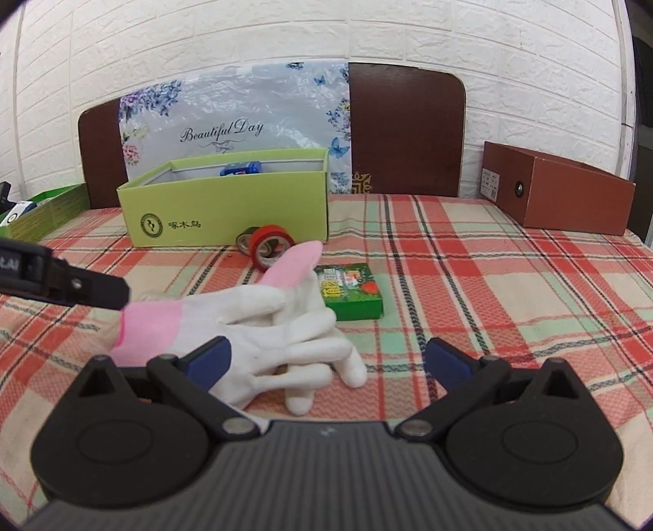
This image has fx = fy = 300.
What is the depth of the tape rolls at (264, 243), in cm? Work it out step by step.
Physical size ≈ 4.3 cm
Opposite edges: (249, 256), (282, 228)
Size in the image = √((282 − 249)² + (256 − 228)²) = 43 px
Distance from the camera = focal length × physical size ÷ size in the image = 300 × 4.3 ÷ 43 = 30.0 cm
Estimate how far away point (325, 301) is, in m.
0.23
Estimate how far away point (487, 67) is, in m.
0.43
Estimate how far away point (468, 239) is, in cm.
36.5
